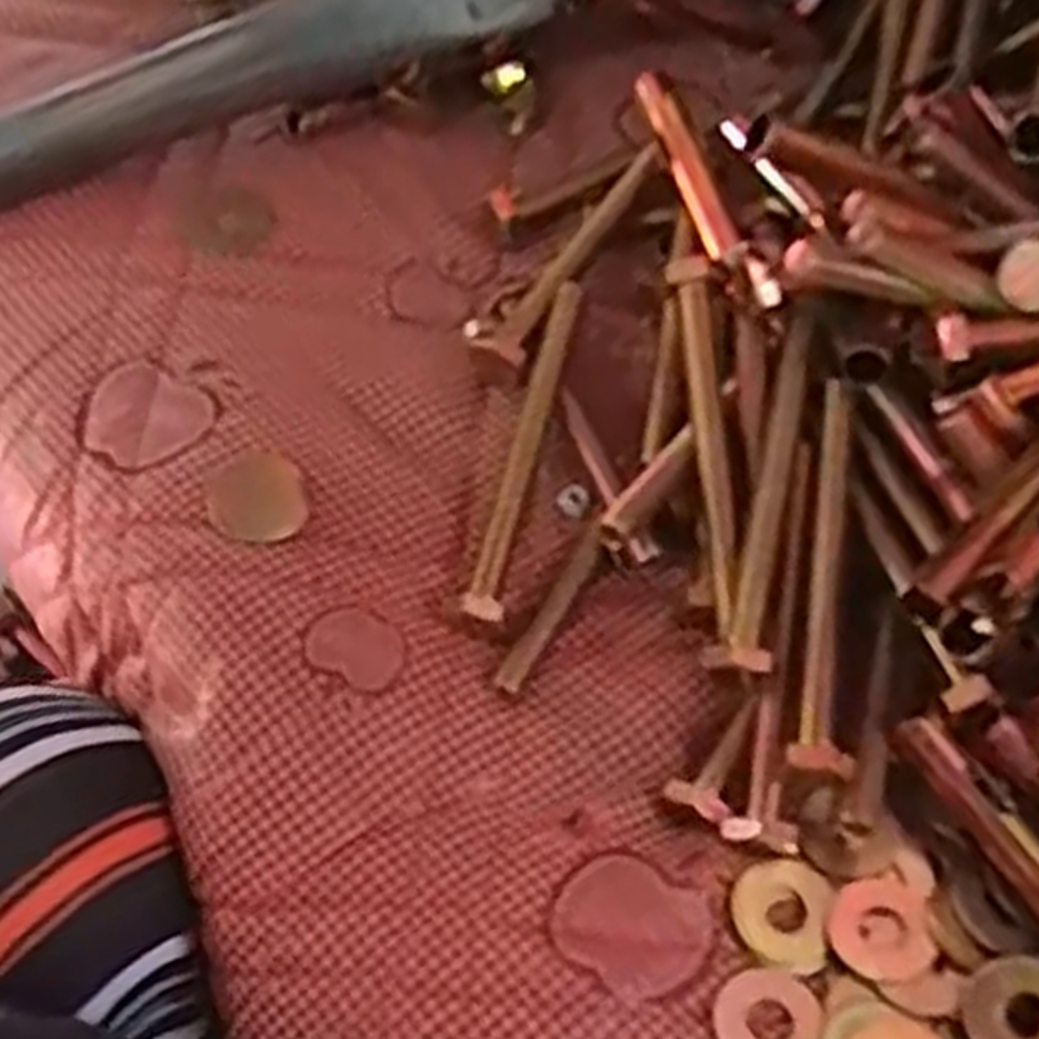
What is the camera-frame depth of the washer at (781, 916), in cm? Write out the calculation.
Edge pixels: (790, 858), (791, 973)
Actual size parallel to the image plane ≈ 2.6 cm
Size in the image = √((791 − 790)² + (973 − 858)²) = 115 px
Focal length ≈ 1350 px
Depth = focal length × actual size / size in the image = 1350 × 2.6 / 115 = 30.5 cm
